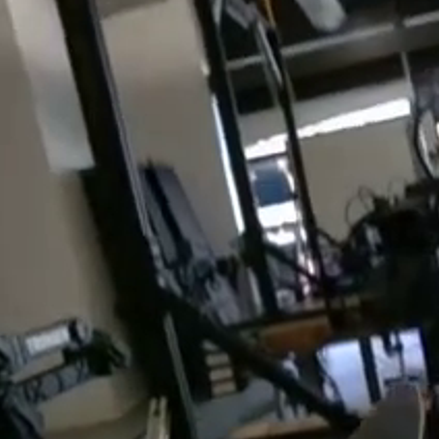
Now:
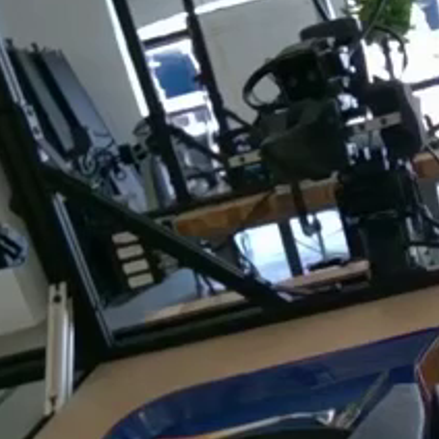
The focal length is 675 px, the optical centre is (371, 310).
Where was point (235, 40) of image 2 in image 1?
[330, 162]
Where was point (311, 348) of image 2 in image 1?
out of view
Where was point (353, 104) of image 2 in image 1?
out of view
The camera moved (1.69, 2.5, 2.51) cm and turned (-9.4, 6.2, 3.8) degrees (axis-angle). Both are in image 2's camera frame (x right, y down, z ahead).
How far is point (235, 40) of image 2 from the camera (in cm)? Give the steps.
Same point in image 1: (330, 162)
Lens distortion: small
With the camera's turn undone = (330, 162) rotated by (9.4, -6.2, -3.8) degrees = (237, 43)
Parallax in y = 43 - 40 = 3 px, too small to triangulate
Estimated depth ≈ 469.6 cm
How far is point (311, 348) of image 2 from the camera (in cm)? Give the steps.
Same point in image 1: out of view, so can't triangulate
Estimated depth ≈ 68.7 cm
